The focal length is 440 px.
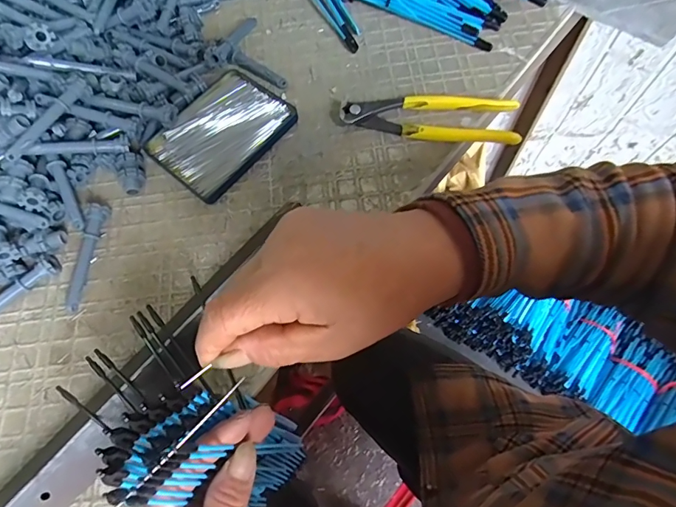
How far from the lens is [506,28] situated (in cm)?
46.8

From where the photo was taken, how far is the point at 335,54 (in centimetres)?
46.6

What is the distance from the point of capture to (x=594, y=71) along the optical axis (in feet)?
2.339

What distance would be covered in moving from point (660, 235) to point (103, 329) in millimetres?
399

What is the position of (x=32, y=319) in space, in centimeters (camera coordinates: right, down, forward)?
(-26.2, 5.7, 37.2)

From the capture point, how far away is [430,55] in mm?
457

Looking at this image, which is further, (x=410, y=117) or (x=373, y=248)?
(x=410, y=117)

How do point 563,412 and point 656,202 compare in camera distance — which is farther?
point 563,412

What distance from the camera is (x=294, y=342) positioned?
0.667 feet

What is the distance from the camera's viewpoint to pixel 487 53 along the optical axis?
1.478 feet

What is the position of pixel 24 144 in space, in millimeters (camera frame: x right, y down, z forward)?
(-273, -95, 377)

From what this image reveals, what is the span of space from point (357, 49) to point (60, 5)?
0.312m

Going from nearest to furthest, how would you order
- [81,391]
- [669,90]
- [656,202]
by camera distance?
1. [656,202]
2. [81,391]
3. [669,90]

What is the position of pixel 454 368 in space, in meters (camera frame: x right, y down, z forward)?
(0.142, 0.141, 0.541)

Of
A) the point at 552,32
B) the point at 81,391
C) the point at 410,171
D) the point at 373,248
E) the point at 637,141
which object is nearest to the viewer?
the point at 373,248

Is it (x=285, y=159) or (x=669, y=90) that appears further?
(x=669, y=90)

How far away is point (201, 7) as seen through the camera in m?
0.494

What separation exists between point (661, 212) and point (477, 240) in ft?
0.380

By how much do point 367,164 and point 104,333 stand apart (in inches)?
10.76

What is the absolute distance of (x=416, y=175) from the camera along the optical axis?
40.5 cm

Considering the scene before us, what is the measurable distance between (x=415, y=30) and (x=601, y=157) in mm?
541

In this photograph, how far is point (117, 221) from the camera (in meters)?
0.404

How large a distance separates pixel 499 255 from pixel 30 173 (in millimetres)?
399
